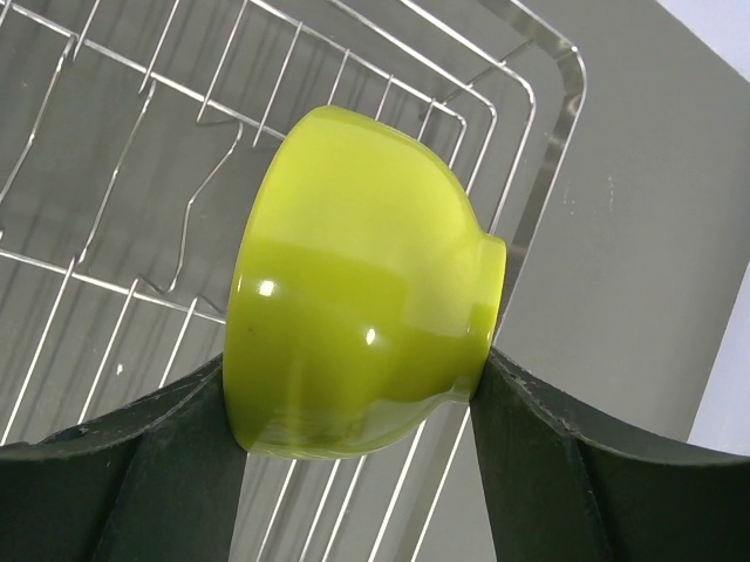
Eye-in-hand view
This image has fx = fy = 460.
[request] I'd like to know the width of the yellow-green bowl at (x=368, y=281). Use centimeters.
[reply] 6.4
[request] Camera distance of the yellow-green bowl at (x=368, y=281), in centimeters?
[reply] 10.2
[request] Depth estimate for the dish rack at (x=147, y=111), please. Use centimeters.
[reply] 25.1
